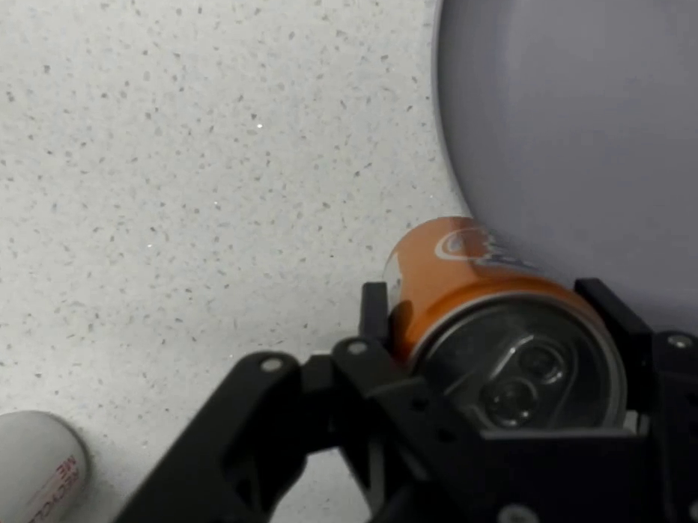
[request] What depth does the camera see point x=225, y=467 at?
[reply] 9.0 cm or so.
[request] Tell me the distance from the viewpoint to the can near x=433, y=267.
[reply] About 15.7 cm.
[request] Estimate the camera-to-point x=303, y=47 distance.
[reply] Estimated at 23.2 cm.
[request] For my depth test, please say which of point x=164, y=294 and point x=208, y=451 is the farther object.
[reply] I think point x=164, y=294.
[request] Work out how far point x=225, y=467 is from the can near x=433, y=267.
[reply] I'd say 8.6 cm.
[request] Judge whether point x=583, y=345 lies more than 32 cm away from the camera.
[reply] no
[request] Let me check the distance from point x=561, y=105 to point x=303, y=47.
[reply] It comes to 11.3 cm.
